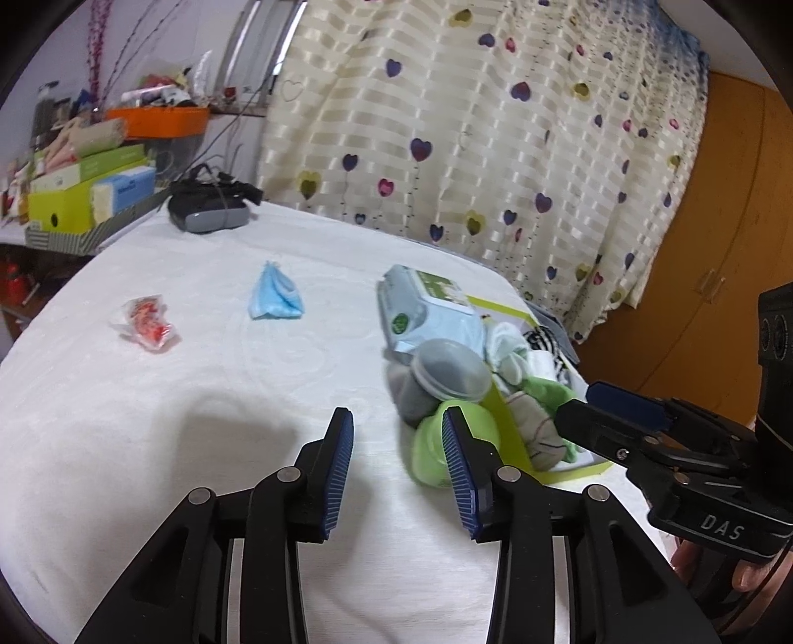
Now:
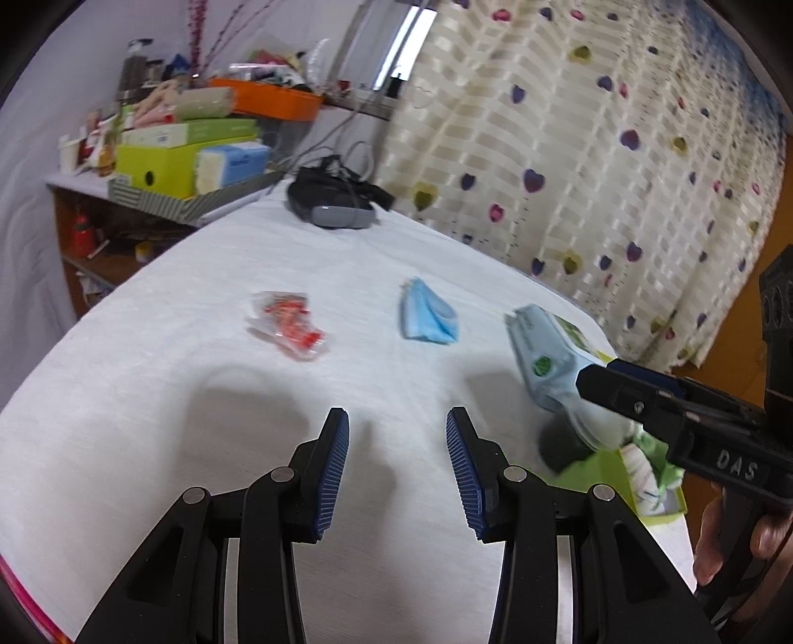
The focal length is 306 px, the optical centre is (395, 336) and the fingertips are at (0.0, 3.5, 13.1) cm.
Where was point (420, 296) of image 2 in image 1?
[267, 277]
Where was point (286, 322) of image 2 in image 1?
[141, 322]
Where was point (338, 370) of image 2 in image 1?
[187, 356]
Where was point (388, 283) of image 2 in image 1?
[249, 272]
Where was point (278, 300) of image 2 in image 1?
[138, 305]
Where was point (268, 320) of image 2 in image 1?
[132, 323]
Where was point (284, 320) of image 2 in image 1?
[139, 320]
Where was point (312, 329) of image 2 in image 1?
[162, 323]
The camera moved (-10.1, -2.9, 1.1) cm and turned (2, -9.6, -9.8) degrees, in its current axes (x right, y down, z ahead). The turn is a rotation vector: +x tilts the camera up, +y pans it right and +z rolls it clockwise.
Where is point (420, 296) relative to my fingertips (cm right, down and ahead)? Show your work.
Same point in image 1: (267, 277)
Lens distortion: too large to triangulate
Estimated depth ≈ 32.0 cm
Right of the camera = (x − centre x) × depth / focal length = (420 − 395) × 32.0 / 306 = 2.6 cm
Down from the camera = (y − centre y) × depth / focal length = (296 − 336) × 32.0 / 306 = -4.2 cm
From the fingertips = (right, down, depth) − fingertips = (2.6, -4.2, 32.0) − (0.0, 3.5, 13.1) = (2.6, -7.7, 18.9) cm
If I closed now, would that point be between the fingertips? no
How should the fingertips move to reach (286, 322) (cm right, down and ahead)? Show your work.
Same point in image 1: (141, 322)
Lens distortion: too large to triangulate
Estimated depth ≈ 22.9 cm
Right of the camera ≈ -8.6 cm
Down from the camera ≈ -1.1 cm
From the fingertips = (right, down, depth) − fingertips = (-8.6, -1.1, 22.9) − (0.0, 3.5, 13.1) = (-8.6, -4.6, 9.8) cm
If I closed now, would that point be between the fingertips? no
